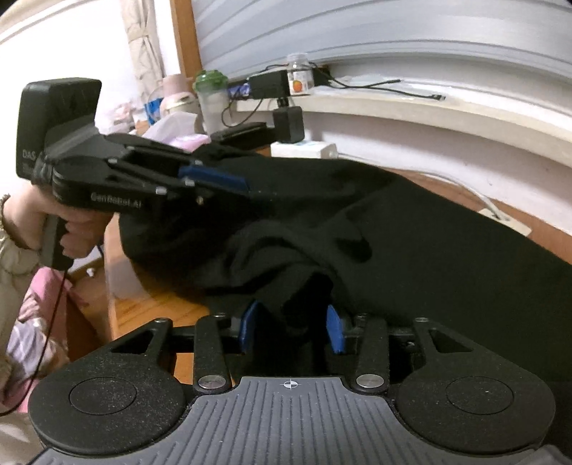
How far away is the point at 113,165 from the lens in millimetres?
167

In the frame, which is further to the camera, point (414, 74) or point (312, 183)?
point (414, 74)

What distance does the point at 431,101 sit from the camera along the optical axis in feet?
0.889

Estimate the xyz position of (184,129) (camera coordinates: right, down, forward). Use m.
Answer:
(-0.231, -0.233, 0.550)

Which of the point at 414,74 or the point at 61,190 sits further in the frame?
the point at 414,74

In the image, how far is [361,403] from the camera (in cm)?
4.9

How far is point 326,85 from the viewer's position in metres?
0.468

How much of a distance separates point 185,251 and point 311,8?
552mm

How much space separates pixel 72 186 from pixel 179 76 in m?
0.831

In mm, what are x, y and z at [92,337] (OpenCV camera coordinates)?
(-1121, 603, 1169)

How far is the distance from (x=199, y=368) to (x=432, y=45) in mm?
456

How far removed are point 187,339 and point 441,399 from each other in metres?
0.080

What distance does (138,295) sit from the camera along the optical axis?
0.227 m

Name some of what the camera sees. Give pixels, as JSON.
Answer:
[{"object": "black garment", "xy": [412, 233]}]

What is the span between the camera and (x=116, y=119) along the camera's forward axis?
1419 mm

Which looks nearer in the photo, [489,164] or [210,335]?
[210,335]

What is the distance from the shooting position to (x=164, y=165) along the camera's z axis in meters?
0.231

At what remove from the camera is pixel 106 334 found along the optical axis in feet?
4.119
